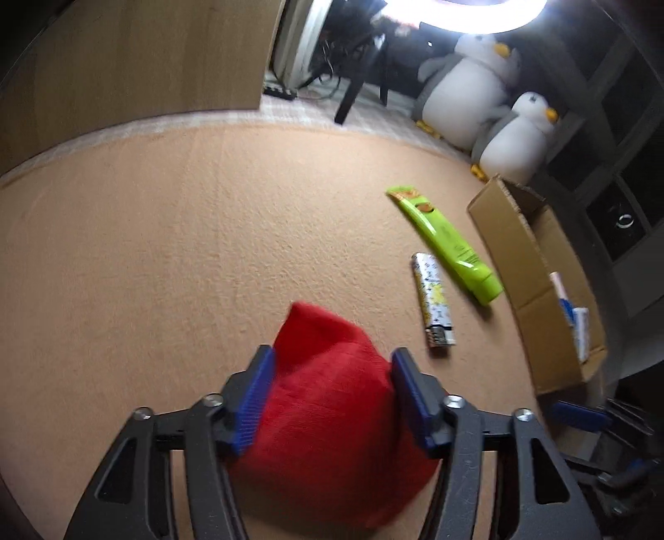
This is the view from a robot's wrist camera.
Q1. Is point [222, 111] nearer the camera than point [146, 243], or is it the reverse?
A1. point [146, 243]

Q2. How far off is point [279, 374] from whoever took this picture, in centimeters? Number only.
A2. 11.3

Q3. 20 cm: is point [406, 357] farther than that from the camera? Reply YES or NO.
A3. NO

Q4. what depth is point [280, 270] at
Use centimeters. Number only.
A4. 17.2

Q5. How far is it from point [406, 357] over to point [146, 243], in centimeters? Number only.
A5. 18.4

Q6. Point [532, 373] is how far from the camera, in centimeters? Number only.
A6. 19.1

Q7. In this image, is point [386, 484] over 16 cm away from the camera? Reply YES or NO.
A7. NO

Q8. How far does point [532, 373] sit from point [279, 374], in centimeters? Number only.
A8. 24.8

